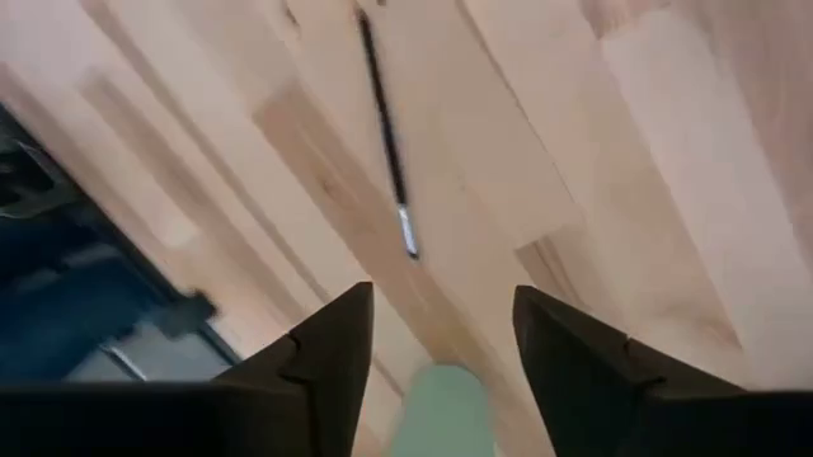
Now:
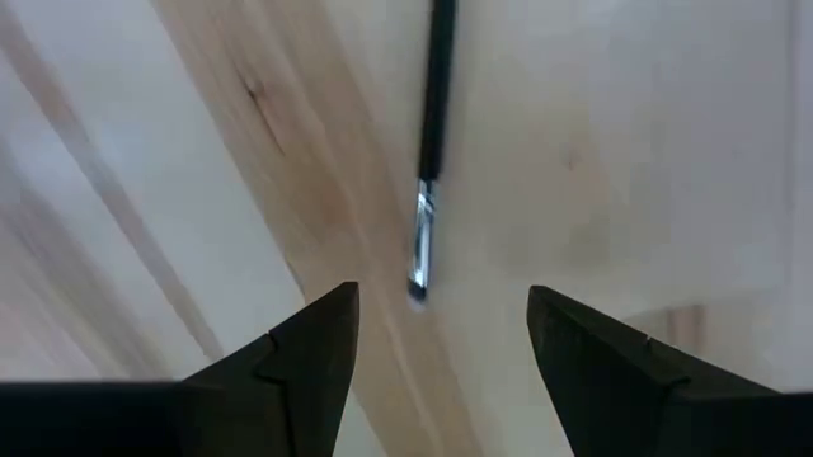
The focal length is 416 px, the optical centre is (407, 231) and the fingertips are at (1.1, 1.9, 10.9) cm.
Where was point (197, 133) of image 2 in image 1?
[307, 207]
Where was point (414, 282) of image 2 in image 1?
[410, 252]
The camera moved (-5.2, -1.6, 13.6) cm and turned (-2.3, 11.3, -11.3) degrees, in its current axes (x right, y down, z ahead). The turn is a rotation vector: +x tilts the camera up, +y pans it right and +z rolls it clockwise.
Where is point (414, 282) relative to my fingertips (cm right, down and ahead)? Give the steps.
Match in image 1: (410, 252)
Lens distortion: small
Corrected for the turn = (410, 252) rotated by (2.3, -11.3, 11.3) degrees = (325, 228)
Disparity in x = 325 − 414 = -89 px
Pixels from centre = 325 − 407 = -82 px
Depth = (focal length × move right − pixels from centre × move ahead) ÷ disparity = (416 × (-5.2) − (-82) × 13.6) ÷ (-89) = (-2163.2 − (-1115.2)) ÷ (-89) = -1048 ÷ (-89) = 11.8 cm
Right of the camera = (x − centre x) × depth ÷ focal length = (414 − 407) × 11.8 ÷ 416 = 0.2 cm
Down from the camera = (y − centre y) × depth ÷ focal length = (282 − 231) × 11.8 ÷ 416 = 1.4 cm
Offset = (right, down, depth) − fingertips = (0.2, 1.4, 11.8) − (1.1, 1.9, 10.9) = (-0.9, -0.5, 0.9) cm
Between the fingers? maybe
